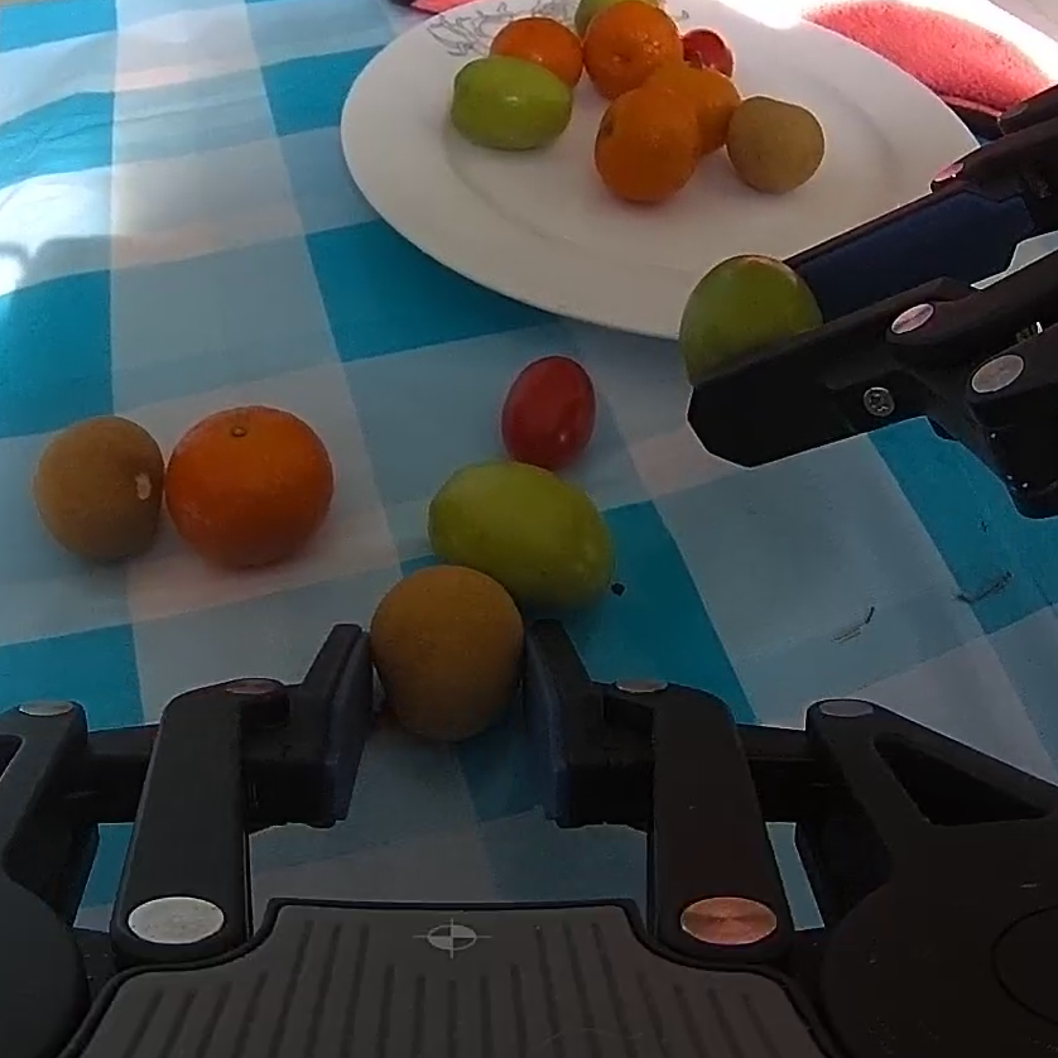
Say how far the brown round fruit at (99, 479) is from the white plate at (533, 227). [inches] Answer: 5.2 in
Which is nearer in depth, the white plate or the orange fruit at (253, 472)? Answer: The orange fruit
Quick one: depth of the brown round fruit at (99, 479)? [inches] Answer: 7.1 in
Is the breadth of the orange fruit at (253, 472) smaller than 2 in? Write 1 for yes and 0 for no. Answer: 1
